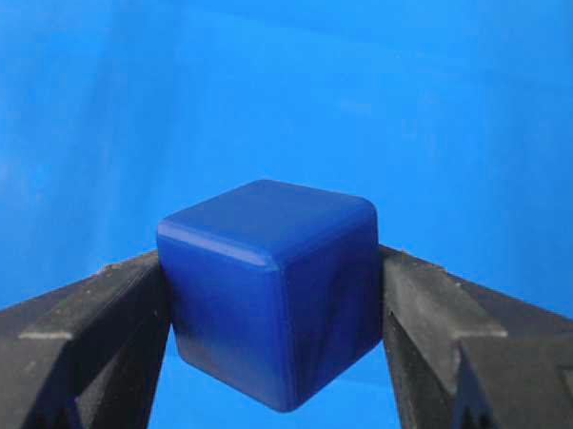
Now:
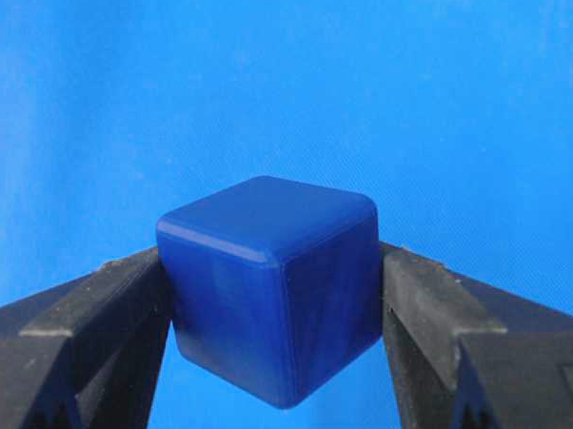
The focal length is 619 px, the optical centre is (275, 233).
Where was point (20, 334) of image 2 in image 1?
on the gripper
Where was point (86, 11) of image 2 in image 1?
[146, 108]
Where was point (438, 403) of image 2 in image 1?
on the gripper
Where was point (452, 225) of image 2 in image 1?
hidden
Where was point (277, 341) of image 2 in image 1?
moved
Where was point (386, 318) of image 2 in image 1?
on the gripper
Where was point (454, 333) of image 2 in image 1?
on the gripper
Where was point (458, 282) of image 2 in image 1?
on the gripper
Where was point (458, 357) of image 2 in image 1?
on the gripper
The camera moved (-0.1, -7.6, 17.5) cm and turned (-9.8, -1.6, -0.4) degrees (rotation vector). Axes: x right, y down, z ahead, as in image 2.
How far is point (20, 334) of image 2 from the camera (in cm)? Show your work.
Same point in image 1: it moves with the camera, so can't triangulate
Depth ≈ 8.9 cm
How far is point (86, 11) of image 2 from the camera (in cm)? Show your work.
Same point in image 1: (146, 108)
Lens distortion: small
With the camera's turn undone = (146, 108) rotated by (9.8, 1.6, 0.4) degrees = (159, -7)
Disparity in x = 159 − 86 = 73 px
Pixels from centre = 159 − 275 = -116 px
Depth = (focal length × move right − pixels from centre × move ahead) / disparity = (619 × (-0.1) − (-116) × 17.5) / 73 = (-61.9 − (-2030)) / 73 = 1968.1 / 73 = 27.0 cm
